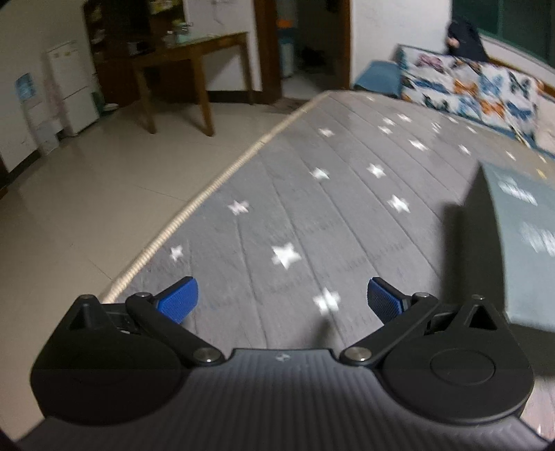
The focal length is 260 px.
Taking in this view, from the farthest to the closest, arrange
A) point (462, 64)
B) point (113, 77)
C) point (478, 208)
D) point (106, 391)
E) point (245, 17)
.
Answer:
1. point (113, 77)
2. point (245, 17)
3. point (462, 64)
4. point (478, 208)
5. point (106, 391)

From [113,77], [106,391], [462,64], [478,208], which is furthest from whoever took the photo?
[113,77]

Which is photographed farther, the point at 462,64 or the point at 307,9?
the point at 307,9

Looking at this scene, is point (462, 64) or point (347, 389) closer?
point (347, 389)

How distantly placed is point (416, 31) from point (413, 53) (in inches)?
10.31

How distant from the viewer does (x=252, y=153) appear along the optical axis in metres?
0.371

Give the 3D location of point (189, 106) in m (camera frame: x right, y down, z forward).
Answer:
(-1.041, -1.221, 2.541)

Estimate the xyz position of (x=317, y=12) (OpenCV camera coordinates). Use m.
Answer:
(0.510, -3.036, 2.912)

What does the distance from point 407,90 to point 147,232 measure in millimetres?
1773

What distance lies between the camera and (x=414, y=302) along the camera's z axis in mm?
94

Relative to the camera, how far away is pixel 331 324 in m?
0.181

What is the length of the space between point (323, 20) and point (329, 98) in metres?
3.627

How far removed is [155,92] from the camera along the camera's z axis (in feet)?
10.458

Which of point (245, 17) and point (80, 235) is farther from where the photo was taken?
point (245, 17)

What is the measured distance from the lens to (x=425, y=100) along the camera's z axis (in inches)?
53.03

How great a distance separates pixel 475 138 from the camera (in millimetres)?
396

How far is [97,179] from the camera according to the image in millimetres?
1620

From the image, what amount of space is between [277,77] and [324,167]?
236.0 cm

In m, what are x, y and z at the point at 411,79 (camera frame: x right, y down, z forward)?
(0.859, -0.917, 1.395)

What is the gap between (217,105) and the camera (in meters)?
2.461

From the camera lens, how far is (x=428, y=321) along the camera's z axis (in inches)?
3.05

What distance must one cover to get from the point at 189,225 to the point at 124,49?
4110 millimetres

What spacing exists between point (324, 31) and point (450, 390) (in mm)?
4185
